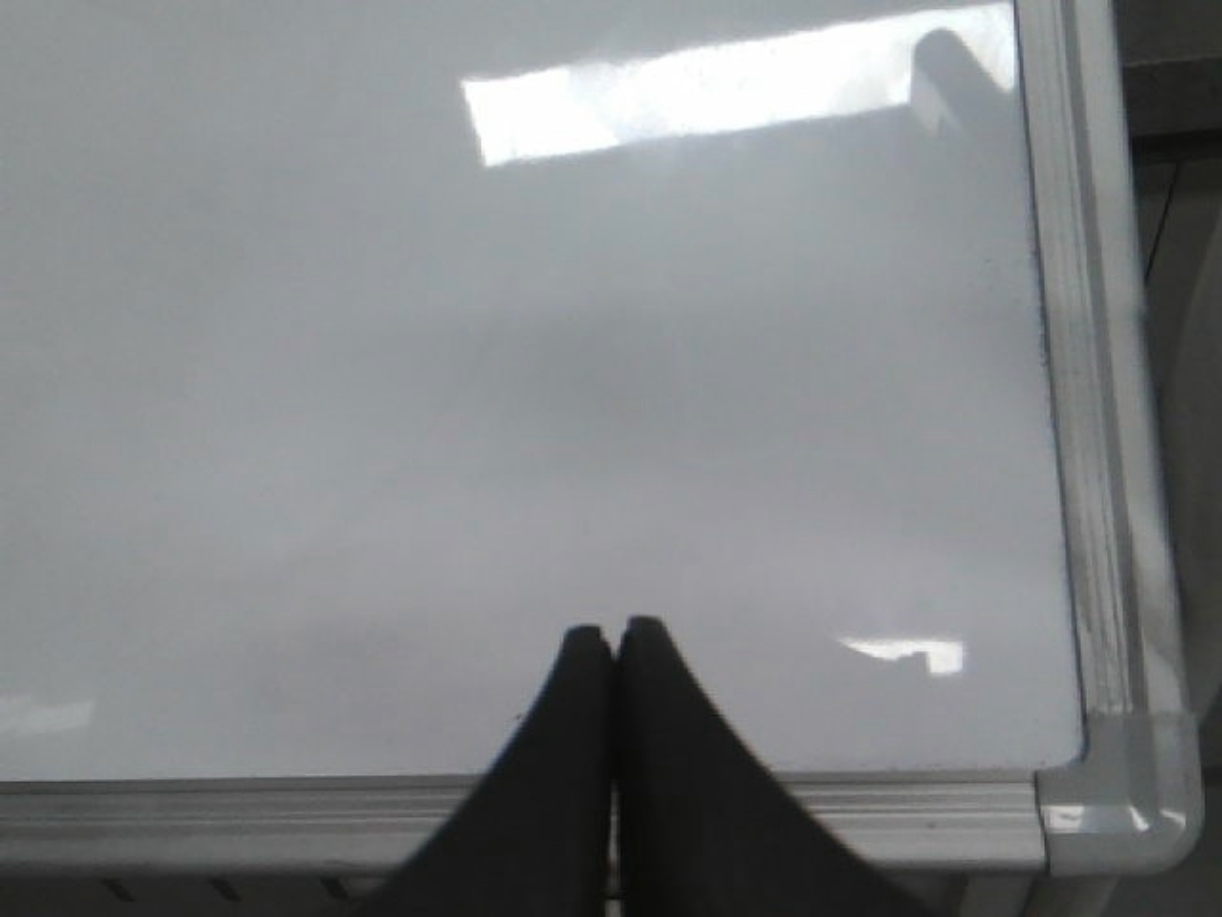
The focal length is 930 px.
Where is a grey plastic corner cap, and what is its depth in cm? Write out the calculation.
Pixel: (1121, 807)
Edge pixels: (1116, 716), (1122, 872)
Size in the image = √((1122 - 1116)² + (872 - 716)²) = 156 px
Actual size ≈ 3.0 cm
Depth = focal length × actual size / size in the image = 930 × 3.0 / 156 = 17.9 cm
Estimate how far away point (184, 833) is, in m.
0.205
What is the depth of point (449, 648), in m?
0.209
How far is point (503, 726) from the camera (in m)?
0.205
